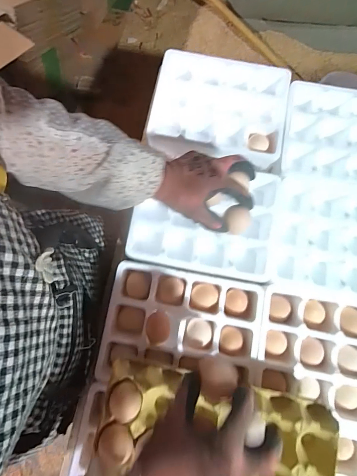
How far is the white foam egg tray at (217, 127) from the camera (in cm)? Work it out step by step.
Edges: (230, 59), (195, 271)
Real span ≈ 39.4 cm
Span in the image = √((230 - 195)² + (271 - 59)²) = 215 px
Focal length ≈ 310 px
Distance from the camera = focal length · real span / span in the image = 310 · 39.4 / 215 = 56.8 cm
